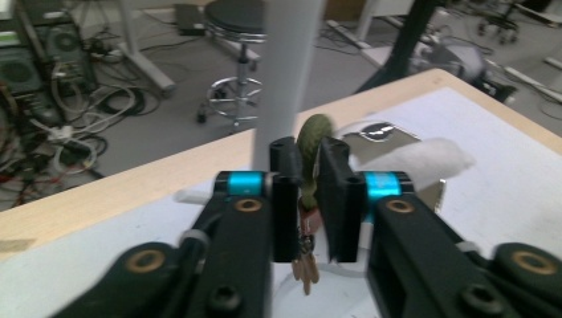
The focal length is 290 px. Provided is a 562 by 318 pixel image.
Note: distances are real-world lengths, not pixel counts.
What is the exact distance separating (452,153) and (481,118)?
0.437 metres

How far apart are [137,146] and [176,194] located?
40.77 inches

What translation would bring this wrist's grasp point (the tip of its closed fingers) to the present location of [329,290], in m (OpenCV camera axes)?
(0.039, 0.125, 0.174)

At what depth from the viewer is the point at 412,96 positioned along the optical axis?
0.612m

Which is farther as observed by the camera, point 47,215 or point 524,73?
point 524,73

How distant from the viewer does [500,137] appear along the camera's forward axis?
530mm

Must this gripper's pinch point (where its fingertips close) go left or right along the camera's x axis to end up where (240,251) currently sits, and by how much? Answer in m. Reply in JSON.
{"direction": "left", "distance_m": 0.018}

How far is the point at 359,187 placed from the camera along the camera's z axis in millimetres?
84

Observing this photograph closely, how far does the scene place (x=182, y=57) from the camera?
1.787 metres

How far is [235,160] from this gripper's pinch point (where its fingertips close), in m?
0.295

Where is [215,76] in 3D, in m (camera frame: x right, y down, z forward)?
(-0.390, -0.491, 1.701)

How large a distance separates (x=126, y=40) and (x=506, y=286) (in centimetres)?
184.7

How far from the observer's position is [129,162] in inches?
46.43

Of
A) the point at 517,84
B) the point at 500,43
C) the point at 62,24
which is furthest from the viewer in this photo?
the point at 500,43

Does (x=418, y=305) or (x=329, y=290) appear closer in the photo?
(x=418, y=305)

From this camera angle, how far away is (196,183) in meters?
0.359

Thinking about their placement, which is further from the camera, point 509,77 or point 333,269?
point 509,77

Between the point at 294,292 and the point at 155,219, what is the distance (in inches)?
6.55

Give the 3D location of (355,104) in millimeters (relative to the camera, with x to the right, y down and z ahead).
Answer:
(144, -106, 556)

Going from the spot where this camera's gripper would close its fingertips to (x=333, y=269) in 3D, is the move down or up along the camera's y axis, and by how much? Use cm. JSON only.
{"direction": "down", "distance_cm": 10.7}

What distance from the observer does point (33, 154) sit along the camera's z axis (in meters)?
1.116

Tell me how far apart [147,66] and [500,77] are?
268.3cm

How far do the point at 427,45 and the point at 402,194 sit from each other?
2.737 metres

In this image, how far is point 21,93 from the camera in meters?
1.085

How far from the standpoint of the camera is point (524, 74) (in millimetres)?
2458

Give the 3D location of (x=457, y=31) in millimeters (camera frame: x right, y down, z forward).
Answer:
(1867, -1354, 3016)

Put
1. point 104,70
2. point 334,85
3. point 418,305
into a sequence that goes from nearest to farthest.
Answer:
point 418,305
point 104,70
point 334,85
